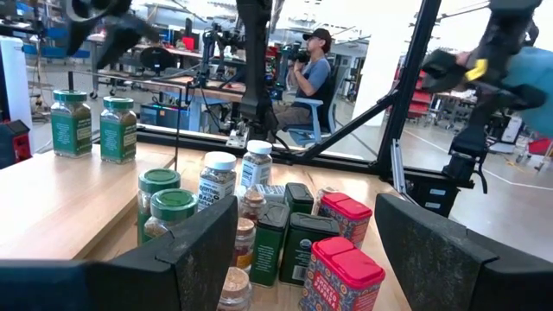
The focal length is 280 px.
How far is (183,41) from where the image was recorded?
3.671 m

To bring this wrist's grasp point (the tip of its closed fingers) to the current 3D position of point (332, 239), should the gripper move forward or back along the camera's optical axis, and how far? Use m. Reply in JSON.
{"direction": "forward", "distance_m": 0.187}

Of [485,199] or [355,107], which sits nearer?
[485,199]

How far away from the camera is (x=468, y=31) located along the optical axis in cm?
393.7

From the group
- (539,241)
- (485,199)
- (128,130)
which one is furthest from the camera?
(485,199)

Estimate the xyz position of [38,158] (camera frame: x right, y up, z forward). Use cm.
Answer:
(-38.5, 0.0, 44.4)

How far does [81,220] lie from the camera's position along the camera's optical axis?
316mm

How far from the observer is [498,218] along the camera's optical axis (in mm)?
2551

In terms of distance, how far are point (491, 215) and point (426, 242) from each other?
322.0cm

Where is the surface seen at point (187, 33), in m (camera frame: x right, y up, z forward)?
(-1.183, 1.639, 3.647)

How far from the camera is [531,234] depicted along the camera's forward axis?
2352 mm

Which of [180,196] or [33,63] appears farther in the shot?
[33,63]

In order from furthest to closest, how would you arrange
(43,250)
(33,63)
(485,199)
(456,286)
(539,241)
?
(33,63) → (485,199) → (539,241) → (43,250) → (456,286)

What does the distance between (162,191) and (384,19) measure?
14.389 ft

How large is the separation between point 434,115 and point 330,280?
495.2 cm

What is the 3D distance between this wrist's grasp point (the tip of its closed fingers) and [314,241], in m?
0.222

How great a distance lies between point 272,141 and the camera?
77.6cm

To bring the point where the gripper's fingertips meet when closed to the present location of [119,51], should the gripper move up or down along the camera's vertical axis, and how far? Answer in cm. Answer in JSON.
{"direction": "up", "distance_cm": 18.6}

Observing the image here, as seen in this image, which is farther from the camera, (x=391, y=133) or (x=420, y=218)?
(x=391, y=133)

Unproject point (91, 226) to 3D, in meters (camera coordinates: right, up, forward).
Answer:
(-0.208, -0.076, 0.309)

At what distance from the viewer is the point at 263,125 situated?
0.720 m

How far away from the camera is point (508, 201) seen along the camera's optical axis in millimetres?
3000

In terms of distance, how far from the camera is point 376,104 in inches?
29.12

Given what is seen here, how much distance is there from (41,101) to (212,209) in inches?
171.82

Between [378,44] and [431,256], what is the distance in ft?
14.509

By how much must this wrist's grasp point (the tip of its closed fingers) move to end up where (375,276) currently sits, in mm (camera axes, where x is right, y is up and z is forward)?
(78, -89, 143)

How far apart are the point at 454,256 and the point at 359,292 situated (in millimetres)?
207
